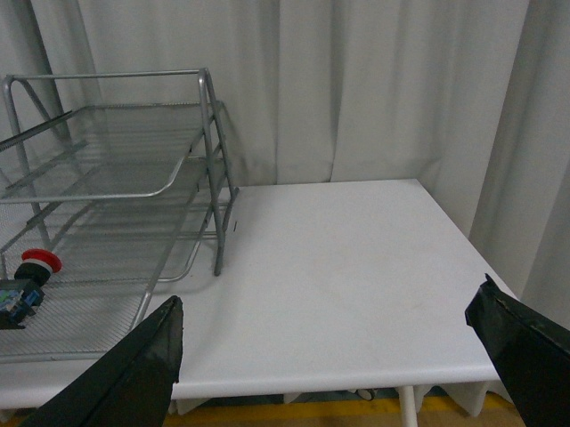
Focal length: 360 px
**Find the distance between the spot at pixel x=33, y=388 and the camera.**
366 mm

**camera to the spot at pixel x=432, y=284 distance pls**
510 mm

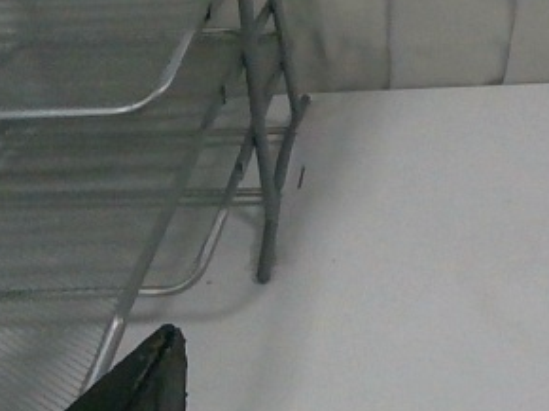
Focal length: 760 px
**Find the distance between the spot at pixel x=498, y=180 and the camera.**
621 mm

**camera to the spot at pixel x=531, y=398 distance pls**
427 mm

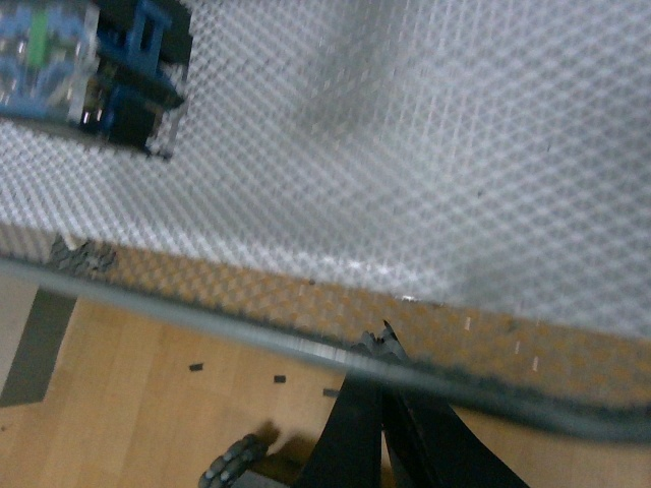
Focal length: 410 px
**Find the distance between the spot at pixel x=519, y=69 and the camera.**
147 mm

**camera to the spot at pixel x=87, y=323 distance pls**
992 mm

